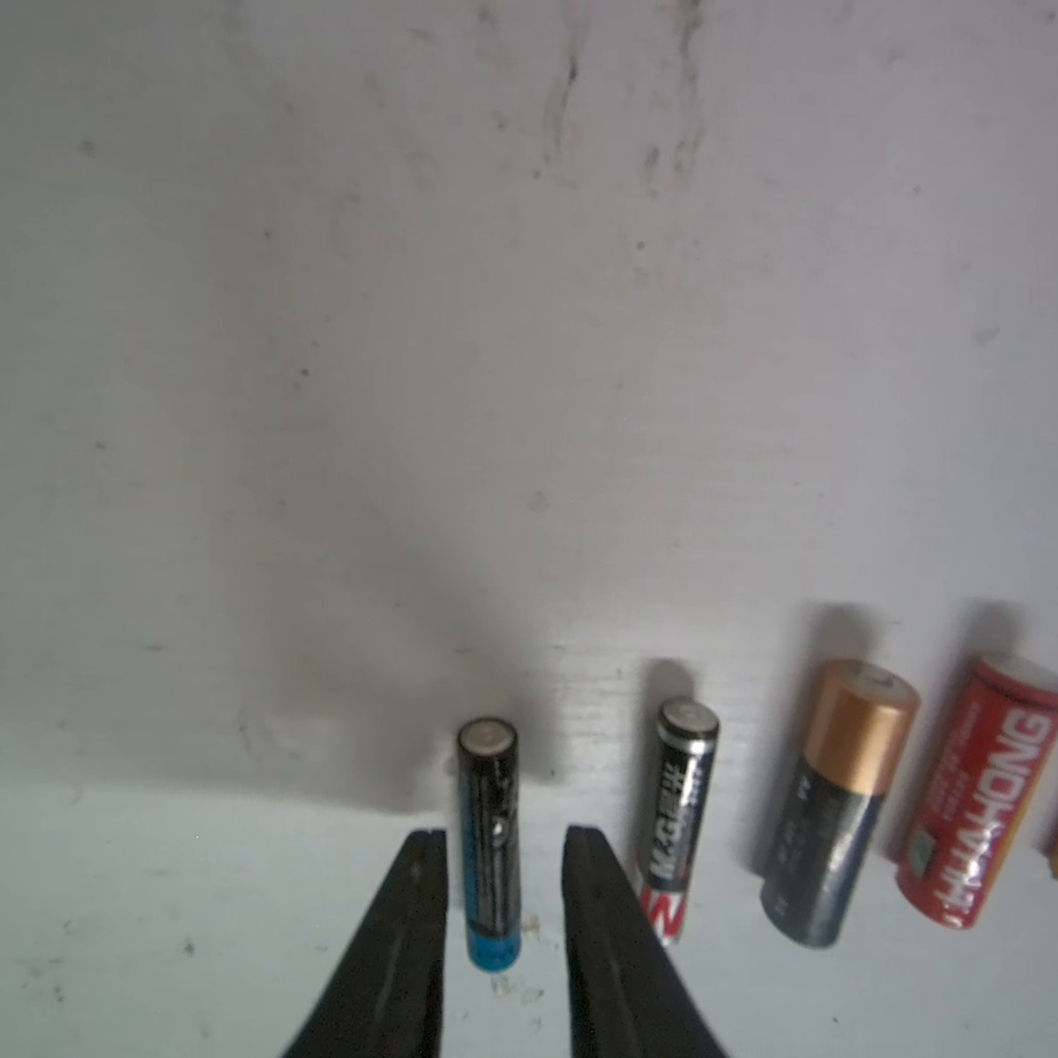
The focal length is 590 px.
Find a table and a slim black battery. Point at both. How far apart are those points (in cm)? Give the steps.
Table: pixel (130, 458), depth ≈ 8.0 cm
Slim black battery: pixel (488, 823), depth ≈ 9.4 cm
Offset across the image ≈ 7.1 cm
Depth offset = 9.4 − 8.0 = 1.4 cm
Distance = √(offset across the image² + depth offset²) = √(7.1² + 1.4²) = 7.2 cm
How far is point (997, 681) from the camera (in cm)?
10.0
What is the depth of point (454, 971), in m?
0.114
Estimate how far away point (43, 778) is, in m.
0.092
